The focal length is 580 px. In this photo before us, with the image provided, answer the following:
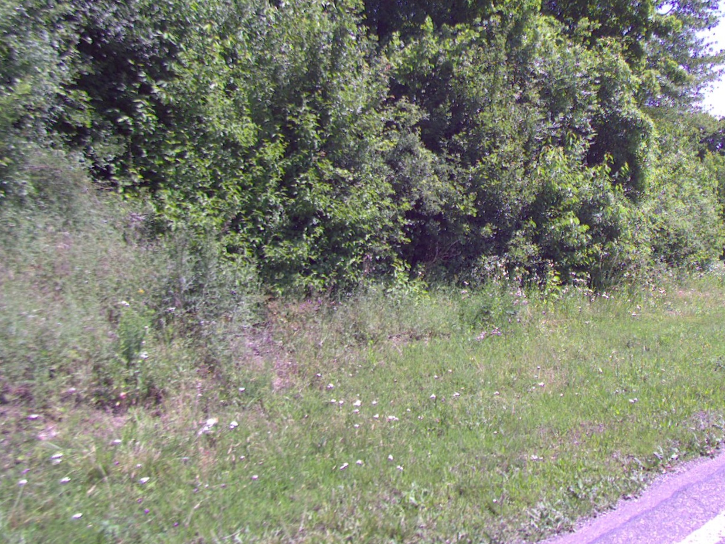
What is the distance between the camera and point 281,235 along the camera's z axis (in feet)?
22.7

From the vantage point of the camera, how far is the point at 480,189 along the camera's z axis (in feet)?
30.2

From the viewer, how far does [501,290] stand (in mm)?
8355

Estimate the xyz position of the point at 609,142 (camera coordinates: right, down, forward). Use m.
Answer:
(5.64, -2.84, 12.75)

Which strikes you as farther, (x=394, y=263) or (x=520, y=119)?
(x=520, y=119)

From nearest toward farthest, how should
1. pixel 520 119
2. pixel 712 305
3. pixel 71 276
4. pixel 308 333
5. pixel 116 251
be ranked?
pixel 71 276 < pixel 116 251 < pixel 308 333 < pixel 520 119 < pixel 712 305

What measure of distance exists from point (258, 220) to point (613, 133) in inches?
362

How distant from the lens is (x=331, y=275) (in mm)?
7214

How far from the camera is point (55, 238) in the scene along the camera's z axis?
586 cm

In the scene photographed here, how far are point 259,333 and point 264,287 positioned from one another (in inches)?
22.3

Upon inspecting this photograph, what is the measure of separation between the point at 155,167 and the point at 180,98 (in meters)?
0.90

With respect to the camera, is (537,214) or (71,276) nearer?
(71,276)

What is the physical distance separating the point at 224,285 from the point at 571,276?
6.81 metres

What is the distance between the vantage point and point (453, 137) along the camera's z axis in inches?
369

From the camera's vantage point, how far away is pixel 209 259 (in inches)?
230

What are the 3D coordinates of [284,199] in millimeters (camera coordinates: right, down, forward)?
(-953, -879, 7300)

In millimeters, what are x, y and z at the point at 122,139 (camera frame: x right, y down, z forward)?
(-2878, -1542, 7234)

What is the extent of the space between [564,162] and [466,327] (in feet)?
13.0

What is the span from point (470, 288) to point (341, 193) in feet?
9.54

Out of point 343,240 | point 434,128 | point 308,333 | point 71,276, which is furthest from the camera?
point 434,128

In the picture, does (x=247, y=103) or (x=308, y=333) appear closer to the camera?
(x=308, y=333)

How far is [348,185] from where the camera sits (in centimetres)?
756

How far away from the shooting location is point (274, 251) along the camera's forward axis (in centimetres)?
671
